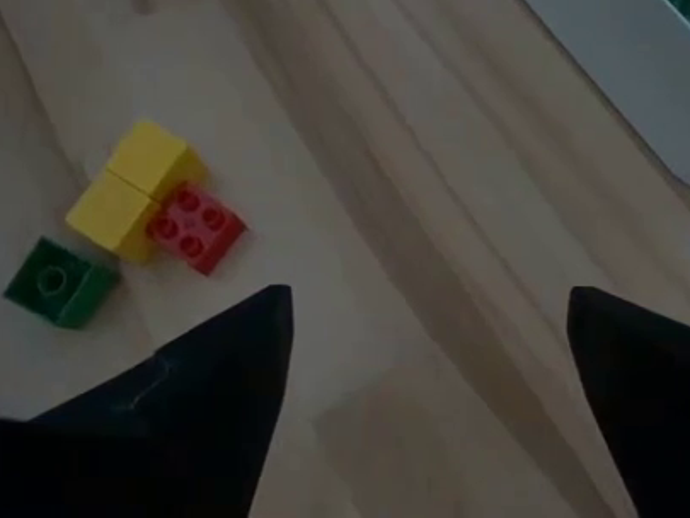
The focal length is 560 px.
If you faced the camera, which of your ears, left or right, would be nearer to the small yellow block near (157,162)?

Right

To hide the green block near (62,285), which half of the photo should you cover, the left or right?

Left

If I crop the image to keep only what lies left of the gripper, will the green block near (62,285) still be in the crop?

Yes

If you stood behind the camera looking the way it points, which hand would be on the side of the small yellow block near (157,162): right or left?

Left

